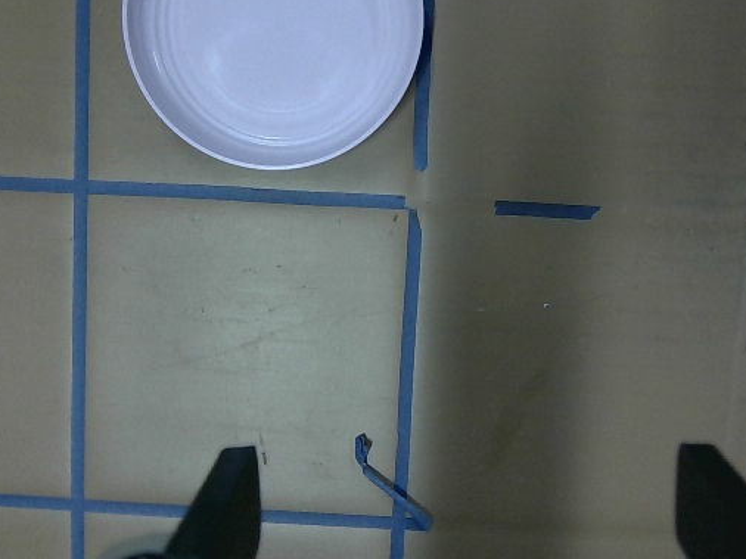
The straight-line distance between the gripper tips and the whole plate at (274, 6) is 15.0 in.
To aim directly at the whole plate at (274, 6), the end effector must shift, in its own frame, up.
